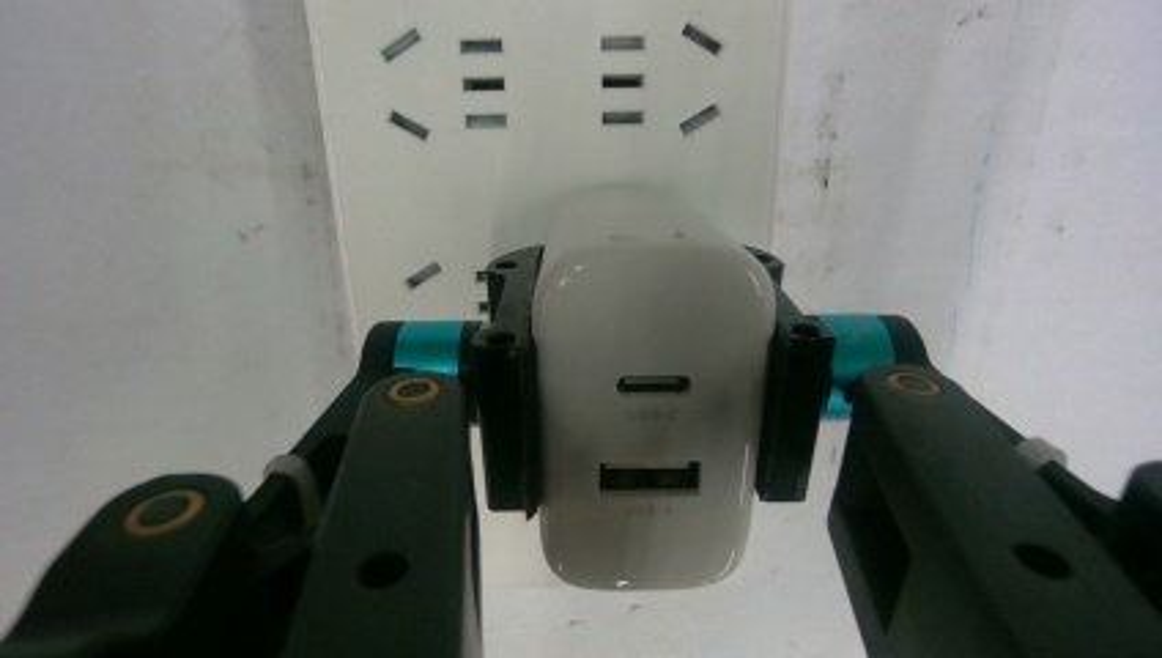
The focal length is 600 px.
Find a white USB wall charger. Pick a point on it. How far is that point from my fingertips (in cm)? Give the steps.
Where the fingertips would meet: at (626, 374), depth ≈ 11.2 cm
White USB wall charger: at (656, 294), depth ≈ 8.2 cm
Ahead = object depth - fingertip depth = 8.2 - 11.2 = -3.0 cm
Right of the fingertips ≈ 0.2 cm
Down from the fingertips ≈ -1.3 cm
Total distance = sqrt(ahead^2 + right^2 + down^2) = sqrt((-3.0)^2 + 0.2^2 + (-1.3)^2) = 3.3 cm
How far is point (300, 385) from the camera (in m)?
0.153
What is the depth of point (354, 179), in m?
0.110
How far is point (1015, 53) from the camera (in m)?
0.131
